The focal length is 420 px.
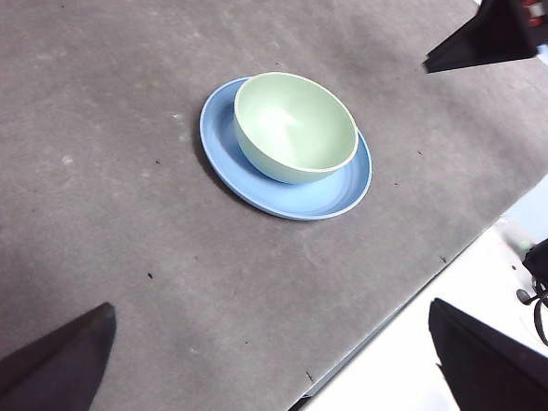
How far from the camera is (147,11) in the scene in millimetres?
549

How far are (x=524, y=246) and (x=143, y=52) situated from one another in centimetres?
52.7

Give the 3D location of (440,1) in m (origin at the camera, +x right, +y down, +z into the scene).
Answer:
(0.340, -0.418, 0.877)

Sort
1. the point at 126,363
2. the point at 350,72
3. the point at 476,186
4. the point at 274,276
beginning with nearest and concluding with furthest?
1. the point at 126,363
2. the point at 274,276
3. the point at 476,186
4. the point at 350,72

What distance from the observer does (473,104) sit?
0.694 metres

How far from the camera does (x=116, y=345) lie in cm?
32.0

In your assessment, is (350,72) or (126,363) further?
(350,72)

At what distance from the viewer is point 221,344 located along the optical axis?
34.6 cm

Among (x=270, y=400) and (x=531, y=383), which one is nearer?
(x=531, y=383)

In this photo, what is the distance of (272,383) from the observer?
13.48 inches

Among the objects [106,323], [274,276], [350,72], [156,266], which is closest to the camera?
[106,323]

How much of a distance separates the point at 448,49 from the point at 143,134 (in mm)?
301

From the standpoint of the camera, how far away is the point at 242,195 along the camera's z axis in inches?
16.35

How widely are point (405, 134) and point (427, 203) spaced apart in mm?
116

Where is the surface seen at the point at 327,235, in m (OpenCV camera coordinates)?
(0.056, 0.032, 0.446)

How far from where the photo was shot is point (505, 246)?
0.529 meters

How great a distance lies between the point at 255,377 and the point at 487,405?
0.271 meters

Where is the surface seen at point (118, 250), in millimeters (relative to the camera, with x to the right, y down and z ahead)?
(-132, 38, 360)

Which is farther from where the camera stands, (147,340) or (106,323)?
(147,340)

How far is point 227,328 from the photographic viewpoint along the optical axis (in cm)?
35.5

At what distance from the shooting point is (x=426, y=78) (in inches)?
27.11

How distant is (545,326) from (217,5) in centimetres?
58.6

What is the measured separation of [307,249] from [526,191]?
1.260ft
